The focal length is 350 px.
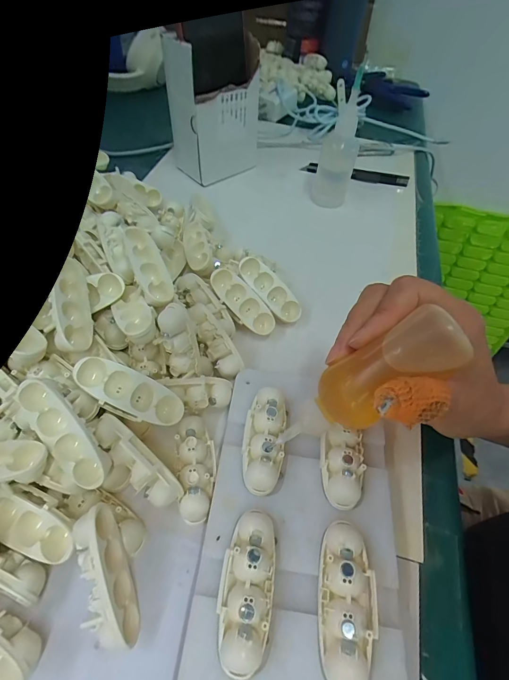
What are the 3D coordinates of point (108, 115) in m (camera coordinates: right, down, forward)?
(-0.226, -0.348, 0.541)

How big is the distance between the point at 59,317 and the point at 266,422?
135 mm

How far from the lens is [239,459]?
8.08 inches

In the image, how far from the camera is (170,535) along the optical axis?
7.76 inches

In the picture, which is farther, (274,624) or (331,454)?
(331,454)

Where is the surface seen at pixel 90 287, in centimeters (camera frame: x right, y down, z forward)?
(-11.1, -3.5, 23.7)

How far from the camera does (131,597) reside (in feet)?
0.570

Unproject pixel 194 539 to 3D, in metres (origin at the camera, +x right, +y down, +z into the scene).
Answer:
(-0.034, 0.113, 0.197)

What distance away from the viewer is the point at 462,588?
192 millimetres

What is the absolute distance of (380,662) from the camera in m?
0.157

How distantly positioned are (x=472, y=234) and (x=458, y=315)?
880mm

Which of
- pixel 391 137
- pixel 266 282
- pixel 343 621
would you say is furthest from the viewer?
pixel 391 137

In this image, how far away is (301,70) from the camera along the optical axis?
61.5 centimetres

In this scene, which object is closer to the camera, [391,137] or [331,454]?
[331,454]

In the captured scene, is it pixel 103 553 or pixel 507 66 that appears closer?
pixel 103 553

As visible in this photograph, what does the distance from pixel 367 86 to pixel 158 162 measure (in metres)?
0.415

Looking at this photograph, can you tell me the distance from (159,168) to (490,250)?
0.850 metres

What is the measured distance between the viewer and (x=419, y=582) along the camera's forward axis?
7.51 inches

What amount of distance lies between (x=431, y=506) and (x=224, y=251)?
25.8 centimetres

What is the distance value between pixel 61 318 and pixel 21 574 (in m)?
0.130

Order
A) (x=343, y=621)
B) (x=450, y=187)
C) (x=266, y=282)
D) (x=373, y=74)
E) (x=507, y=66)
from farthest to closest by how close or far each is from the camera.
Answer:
(x=450, y=187)
(x=373, y=74)
(x=507, y=66)
(x=266, y=282)
(x=343, y=621)

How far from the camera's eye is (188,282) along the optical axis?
0.918ft

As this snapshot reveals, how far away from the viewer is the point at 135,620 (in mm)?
170
